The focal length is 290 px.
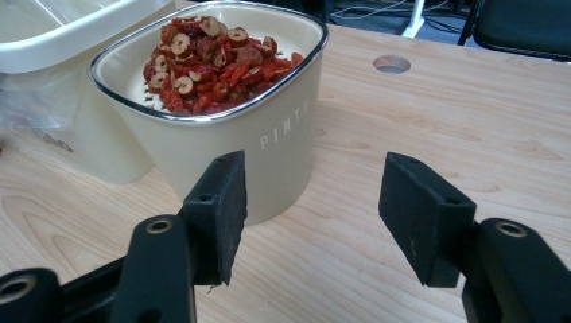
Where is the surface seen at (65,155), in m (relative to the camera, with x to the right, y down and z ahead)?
(-0.219, -0.006, 0.290)

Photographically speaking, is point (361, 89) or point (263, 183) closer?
point (263, 183)

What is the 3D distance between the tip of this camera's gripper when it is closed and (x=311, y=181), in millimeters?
166

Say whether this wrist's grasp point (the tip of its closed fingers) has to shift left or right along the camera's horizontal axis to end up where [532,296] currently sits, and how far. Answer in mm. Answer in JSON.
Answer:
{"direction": "right", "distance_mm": 33}

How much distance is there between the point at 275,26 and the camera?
23.7 centimetres

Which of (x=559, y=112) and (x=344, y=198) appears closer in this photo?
(x=344, y=198)

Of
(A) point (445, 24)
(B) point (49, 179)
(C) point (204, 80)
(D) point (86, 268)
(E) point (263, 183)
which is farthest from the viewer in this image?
(A) point (445, 24)

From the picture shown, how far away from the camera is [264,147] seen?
0.184m

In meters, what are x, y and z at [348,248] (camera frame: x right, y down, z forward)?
(0.050, 0.069, 0.231)

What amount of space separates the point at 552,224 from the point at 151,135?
0.305 metres

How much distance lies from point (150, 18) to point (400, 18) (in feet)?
6.384

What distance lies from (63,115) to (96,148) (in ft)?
0.137

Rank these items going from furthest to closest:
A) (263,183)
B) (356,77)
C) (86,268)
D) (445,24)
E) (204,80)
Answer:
(445,24), (356,77), (86,268), (263,183), (204,80)

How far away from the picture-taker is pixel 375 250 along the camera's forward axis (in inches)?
8.96

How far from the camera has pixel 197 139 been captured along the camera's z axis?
160 mm

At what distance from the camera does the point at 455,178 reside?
0.267 meters

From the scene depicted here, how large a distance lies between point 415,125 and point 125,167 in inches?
11.75

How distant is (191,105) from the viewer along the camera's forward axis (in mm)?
184

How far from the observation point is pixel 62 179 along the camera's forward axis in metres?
0.303

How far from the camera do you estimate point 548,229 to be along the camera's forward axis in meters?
0.228

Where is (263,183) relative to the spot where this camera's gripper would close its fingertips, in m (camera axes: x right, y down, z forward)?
(-0.025, 0.010, 0.100)

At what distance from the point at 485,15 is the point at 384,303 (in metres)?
0.960

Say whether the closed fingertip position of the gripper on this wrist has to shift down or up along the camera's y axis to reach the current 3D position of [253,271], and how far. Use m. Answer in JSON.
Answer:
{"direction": "down", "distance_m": 0.078}

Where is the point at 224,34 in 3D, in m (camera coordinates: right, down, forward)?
(-0.039, -0.082, 0.188)

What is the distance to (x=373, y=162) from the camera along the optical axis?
0.287m

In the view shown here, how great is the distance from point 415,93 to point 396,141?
0.091m

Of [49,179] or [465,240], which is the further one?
[49,179]
